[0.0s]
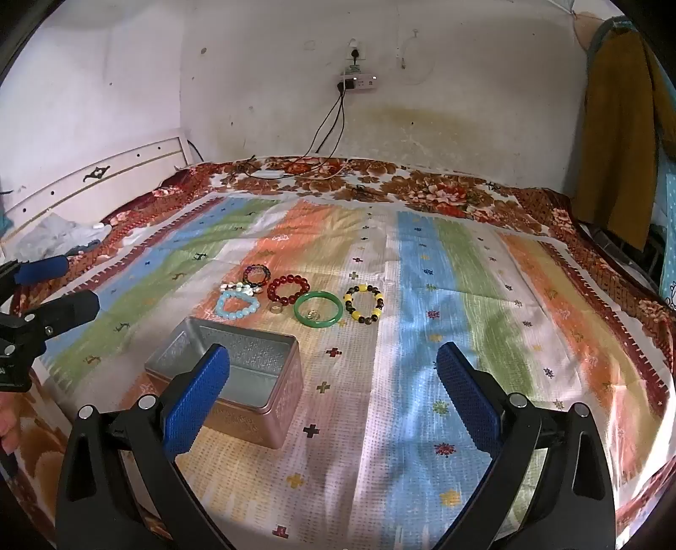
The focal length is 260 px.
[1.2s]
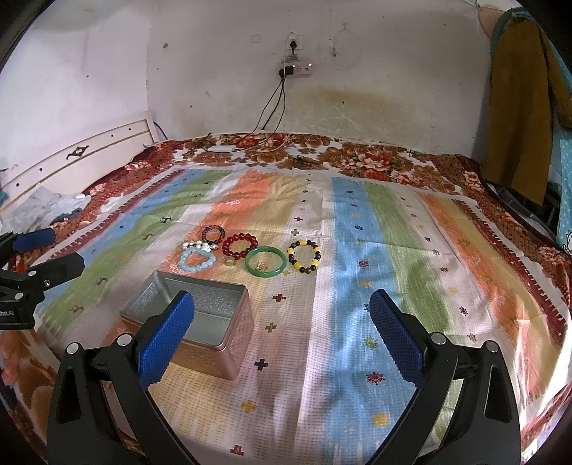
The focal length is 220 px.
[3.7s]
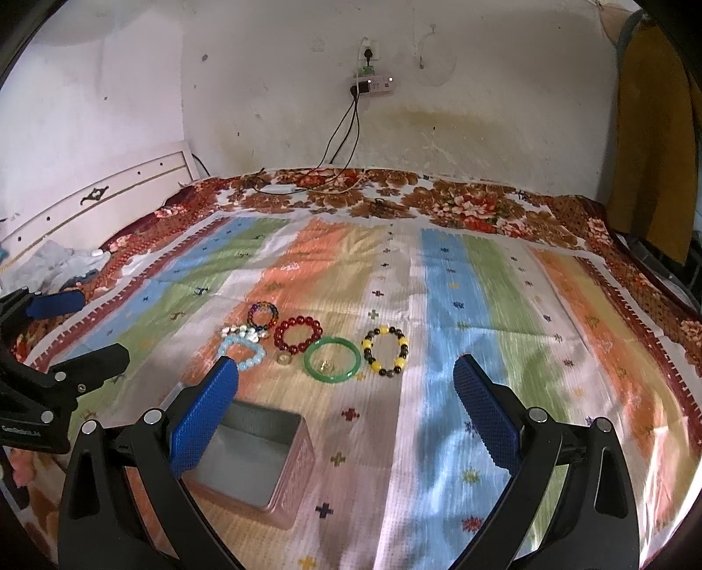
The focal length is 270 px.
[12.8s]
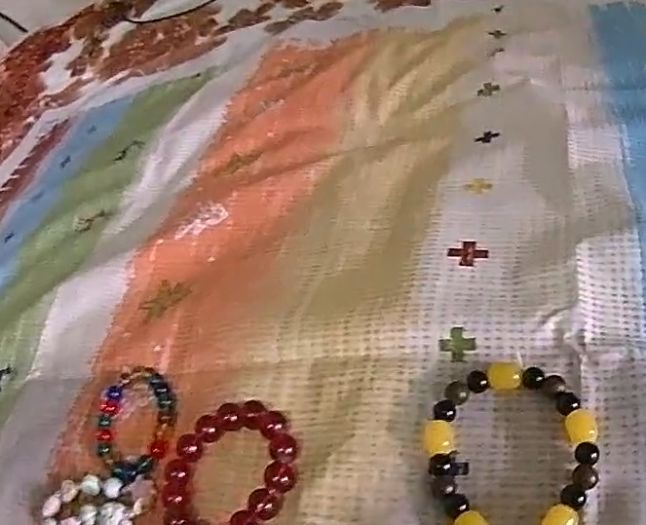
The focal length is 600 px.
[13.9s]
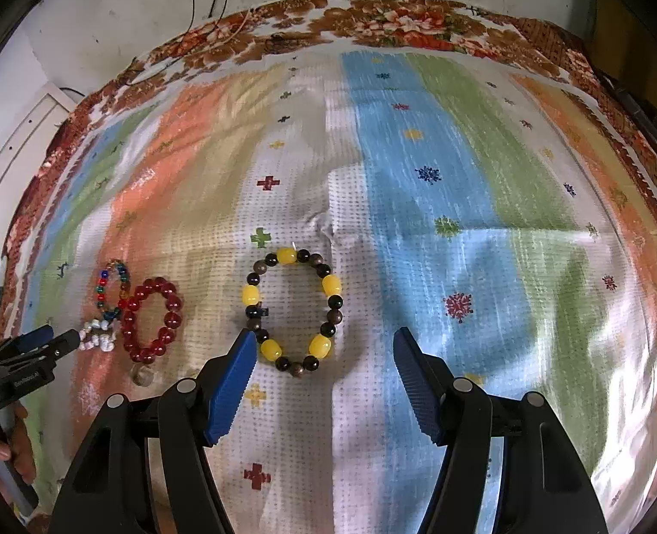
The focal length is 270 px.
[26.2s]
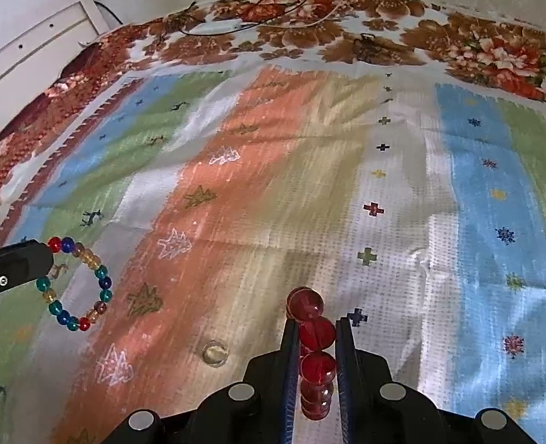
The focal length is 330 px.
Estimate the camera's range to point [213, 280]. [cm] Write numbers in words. twenty-nine centimetres
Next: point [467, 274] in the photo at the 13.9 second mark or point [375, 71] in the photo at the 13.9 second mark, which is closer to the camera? point [467, 274] in the photo at the 13.9 second mark
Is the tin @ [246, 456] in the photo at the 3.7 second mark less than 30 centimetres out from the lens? yes
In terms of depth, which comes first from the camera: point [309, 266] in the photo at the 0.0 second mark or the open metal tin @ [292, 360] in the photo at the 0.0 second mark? the open metal tin @ [292, 360] in the photo at the 0.0 second mark
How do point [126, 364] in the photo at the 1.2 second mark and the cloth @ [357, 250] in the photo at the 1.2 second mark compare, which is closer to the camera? point [126, 364] in the photo at the 1.2 second mark
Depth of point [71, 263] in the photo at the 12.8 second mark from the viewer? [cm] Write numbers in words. forty-six centimetres
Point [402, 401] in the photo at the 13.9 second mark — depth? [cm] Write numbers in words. fourteen centimetres
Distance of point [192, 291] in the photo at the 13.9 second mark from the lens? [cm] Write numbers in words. nineteen centimetres
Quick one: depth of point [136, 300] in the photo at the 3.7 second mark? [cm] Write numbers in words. forty-five centimetres
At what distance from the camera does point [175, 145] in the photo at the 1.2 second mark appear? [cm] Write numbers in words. one hundred nine centimetres
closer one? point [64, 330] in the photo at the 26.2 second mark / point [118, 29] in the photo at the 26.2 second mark point [64, 330] in the photo at the 26.2 second mark
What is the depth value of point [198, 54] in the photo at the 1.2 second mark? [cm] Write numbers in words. eighty-eight centimetres
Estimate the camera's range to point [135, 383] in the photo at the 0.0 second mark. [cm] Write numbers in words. twenty-three centimetres
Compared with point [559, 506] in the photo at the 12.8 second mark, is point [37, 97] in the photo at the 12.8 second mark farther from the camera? yes
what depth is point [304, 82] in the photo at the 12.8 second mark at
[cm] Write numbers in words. fifty-two centimetres
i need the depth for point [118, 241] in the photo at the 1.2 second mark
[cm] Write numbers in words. forty-two centimetres
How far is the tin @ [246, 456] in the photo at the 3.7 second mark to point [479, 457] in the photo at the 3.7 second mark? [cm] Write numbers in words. twenty-four centimetres
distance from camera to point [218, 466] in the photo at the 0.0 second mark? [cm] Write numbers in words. eighteen centimetres
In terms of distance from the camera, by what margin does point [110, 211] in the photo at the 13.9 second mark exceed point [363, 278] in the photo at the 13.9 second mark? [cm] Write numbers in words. eight centimetres
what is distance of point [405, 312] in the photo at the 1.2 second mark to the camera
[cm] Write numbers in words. twenty-nine centimetres
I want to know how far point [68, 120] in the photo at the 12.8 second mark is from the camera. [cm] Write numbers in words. seventy-four centimetres
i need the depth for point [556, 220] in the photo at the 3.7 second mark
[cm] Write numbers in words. seventy-six centimetres
